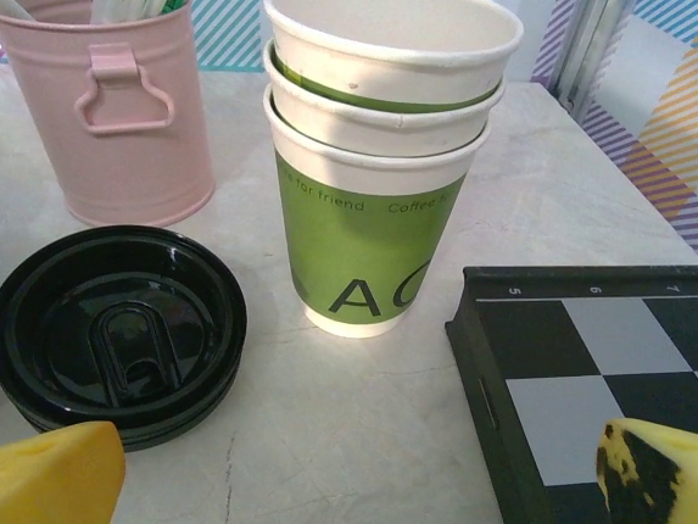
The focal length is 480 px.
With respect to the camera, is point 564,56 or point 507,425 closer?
point 507,425

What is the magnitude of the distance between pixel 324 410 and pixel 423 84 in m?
0.141

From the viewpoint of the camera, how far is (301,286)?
0.230 metres

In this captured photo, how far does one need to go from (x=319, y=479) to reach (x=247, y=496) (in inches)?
1.10

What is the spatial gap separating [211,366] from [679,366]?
0.187 meters

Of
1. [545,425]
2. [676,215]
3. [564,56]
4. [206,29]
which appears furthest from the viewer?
[564,56]

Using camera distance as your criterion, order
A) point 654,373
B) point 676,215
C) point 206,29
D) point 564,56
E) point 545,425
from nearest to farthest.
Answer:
point 545,425, point 654,373, point 676,215, point 206,29, point 564,56

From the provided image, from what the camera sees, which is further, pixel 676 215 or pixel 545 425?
pixel 676 215

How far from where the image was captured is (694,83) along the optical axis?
1.305 ft

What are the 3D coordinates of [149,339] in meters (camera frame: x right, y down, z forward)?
(-0.082, 0.032, 0.197)

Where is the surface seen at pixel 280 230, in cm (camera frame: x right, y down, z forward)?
(-4.2, -1.9, 29.6)

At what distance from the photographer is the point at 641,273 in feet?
0.746

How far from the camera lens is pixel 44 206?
296mm

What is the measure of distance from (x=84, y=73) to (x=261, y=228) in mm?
122

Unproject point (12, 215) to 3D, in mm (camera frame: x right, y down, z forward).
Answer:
(-203, -28, 288)

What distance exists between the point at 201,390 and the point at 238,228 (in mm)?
138

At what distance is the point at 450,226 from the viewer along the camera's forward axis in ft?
1.032

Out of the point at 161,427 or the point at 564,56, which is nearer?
the point at 161,427

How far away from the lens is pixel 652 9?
1.447 ft

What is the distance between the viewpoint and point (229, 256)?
27.6cm

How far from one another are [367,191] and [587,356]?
0.370 ft

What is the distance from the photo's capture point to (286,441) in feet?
0.650

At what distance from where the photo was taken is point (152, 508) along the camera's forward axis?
0.175 meters
